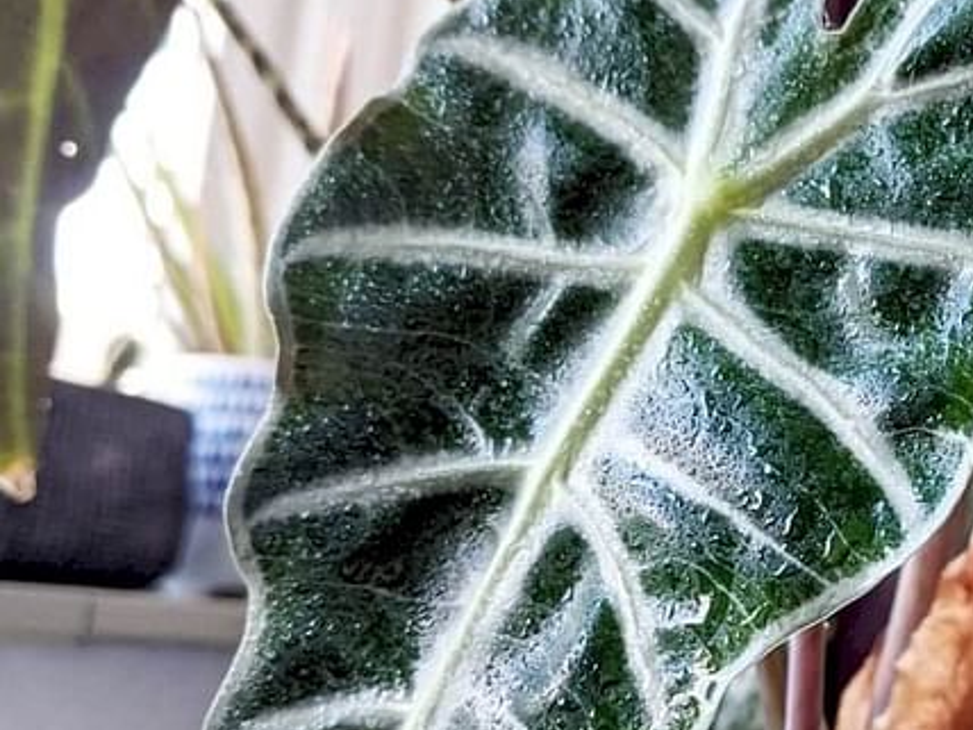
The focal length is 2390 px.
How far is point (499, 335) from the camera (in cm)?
66.5
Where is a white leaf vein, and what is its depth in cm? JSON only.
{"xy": [464, 251], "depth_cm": 66.9}
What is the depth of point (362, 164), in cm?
66.4
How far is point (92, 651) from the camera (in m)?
1.044
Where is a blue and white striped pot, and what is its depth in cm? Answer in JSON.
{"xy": [210, 451], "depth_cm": 108.8}
